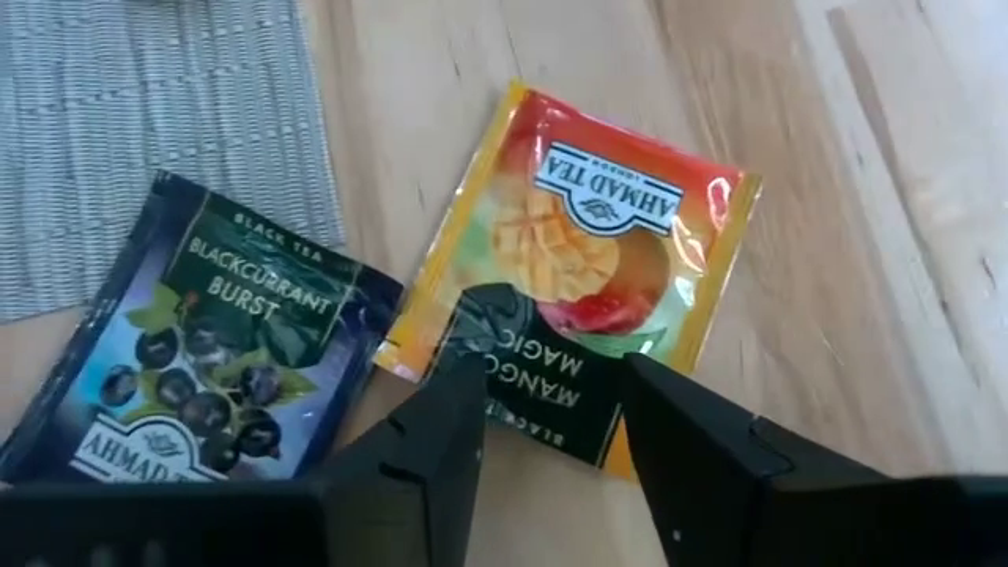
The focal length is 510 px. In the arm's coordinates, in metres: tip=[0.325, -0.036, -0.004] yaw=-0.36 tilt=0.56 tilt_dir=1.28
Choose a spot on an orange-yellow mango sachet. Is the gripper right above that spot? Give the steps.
Orange-yellow mango sachet: at (583, 284)
Where the gripper would land: (560, 372)
Gap right in the picture ≈ 0.005 m
Gap up in the picture ≈ 0.020 m
Picture right, in the arm's axes = (cos(yaw), sin(yaw)) = (cos(-0.36), sin(-0.36)) = (0.936, -0.352)
Picture up, in the arm's axes = (-sin(yaw), cos(yaw)) = (0.352, 0.936)
Move = gap right · picture right + gap up · picture up = 0.005 · (0.936, -0.352) + 0.020 · (0.352, 0.936) = (0.012, 0.017) m
Target = tip + move = (0.325, -0.036) + (0.012, 0.017) = (0.337, -0.019) m
Length of the move = √(0.012² + 0.017²) = 0.021 m
Lined up (within 0.02 m)? 0.021 ≥ 0.02, so no
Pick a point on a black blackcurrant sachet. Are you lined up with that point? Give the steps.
Black blackcurrant sachet: at (207, 355)
Where the gripper would land: (560, 372)
Gap right in the picture ≈ -0.080 m
Gap up in the picture ≈ 0.003 m
Picture right, in the arm's axes = (cos(yaw), sin(yaw)) = (cos(-0.36), sin(-0.36)) = (0.936, -0.352)
Picture up, in the arm's axes = (-sin(yaw), cos(yaw)) = (0.352, 0.936)
Move = gap right · picture right + gap up · picture up = -0.080 · (0.936, -0.352) + 0.003 · (0.352, 0.936) = (-0.074, 0.031) m
Target = tip + move = (0.325, -0.036) + (-0.074, 0.031) = (0.251, -0.005) m
Length of the move = √((-0.074)² + 0.031²) = 0.080 m
Lined up (within 0.02 m)? 0.080 ≥ 0.02, so no
